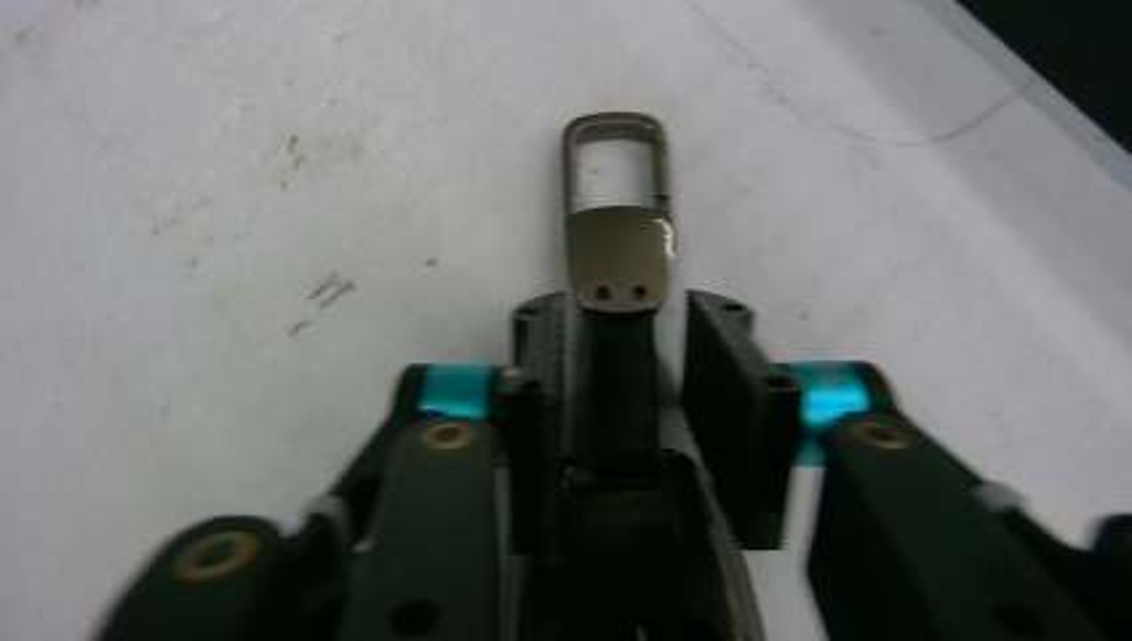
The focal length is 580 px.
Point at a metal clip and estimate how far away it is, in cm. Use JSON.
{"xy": [618, 236], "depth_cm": 9.4}
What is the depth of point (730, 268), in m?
0.115
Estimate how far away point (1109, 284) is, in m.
0.112
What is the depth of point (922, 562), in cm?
4.9
